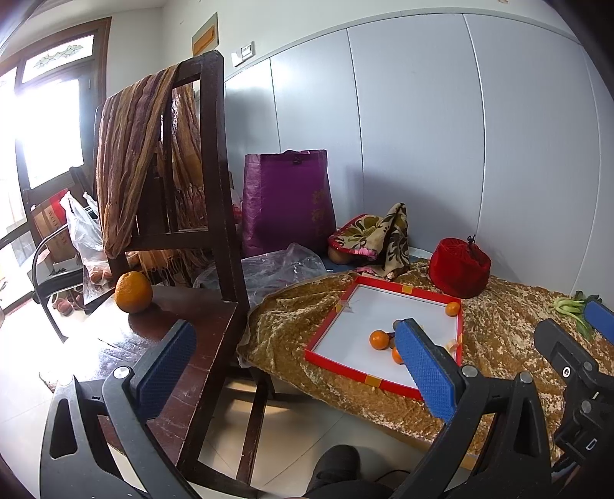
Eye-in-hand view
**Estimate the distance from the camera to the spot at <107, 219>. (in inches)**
about 15.2 inches

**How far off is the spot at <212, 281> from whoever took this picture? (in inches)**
about 21.7 inches

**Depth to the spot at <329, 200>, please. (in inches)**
about 25.0 inches

